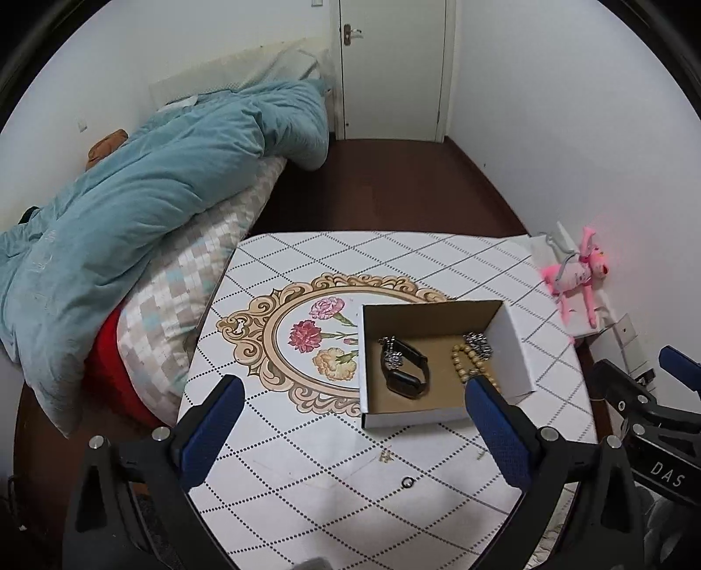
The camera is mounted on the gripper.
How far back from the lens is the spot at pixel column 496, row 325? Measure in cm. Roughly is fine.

31 cm

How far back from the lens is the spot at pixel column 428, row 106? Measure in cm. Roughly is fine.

172 cm

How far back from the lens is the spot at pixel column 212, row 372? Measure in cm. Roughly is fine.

31 cm

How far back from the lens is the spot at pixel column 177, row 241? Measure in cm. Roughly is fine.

43 cm

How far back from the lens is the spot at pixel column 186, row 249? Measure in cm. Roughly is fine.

42 cm

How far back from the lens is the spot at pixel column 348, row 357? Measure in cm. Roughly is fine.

33 cm

